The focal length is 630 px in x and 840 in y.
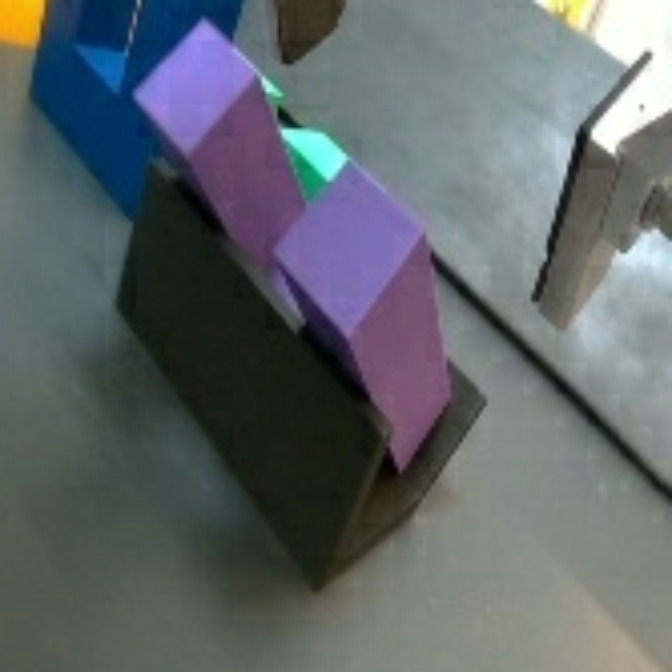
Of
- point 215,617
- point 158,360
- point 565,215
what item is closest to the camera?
point 565,215

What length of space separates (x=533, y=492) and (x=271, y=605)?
0.496 ft

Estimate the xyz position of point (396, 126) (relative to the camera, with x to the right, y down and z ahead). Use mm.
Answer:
(46, -119, 470)

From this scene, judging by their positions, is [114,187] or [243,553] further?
[114,187]

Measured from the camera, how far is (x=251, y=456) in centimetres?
21.4

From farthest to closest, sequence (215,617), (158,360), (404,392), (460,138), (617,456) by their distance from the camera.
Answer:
1. (460,138)
2. (617,456)
3. (158,360)
4. (404,392)
5. (215,617)

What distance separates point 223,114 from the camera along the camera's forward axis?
192 mm

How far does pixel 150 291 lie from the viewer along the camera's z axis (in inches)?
9.40

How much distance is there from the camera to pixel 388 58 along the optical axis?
0.493 meters

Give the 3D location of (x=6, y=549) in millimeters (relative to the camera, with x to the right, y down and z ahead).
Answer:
(-83, 40, 169)

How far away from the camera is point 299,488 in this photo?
0.202 m

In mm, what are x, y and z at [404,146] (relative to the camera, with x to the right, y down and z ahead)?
(51, -106, 462)

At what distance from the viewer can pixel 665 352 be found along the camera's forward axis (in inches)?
14.69

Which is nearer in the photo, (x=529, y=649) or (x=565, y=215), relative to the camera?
(x=565, y=215)

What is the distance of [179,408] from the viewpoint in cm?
23.1

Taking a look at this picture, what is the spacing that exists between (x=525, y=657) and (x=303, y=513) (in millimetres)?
89

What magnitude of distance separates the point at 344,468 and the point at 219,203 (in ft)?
0.252

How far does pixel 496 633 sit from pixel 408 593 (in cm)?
3.5

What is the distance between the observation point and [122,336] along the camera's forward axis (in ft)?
0.797

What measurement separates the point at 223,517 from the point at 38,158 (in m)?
0.176

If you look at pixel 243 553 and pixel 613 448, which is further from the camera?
pixel 613 448

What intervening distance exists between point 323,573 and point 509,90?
35.3 centimetres

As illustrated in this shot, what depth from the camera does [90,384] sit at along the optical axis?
0.720 feet
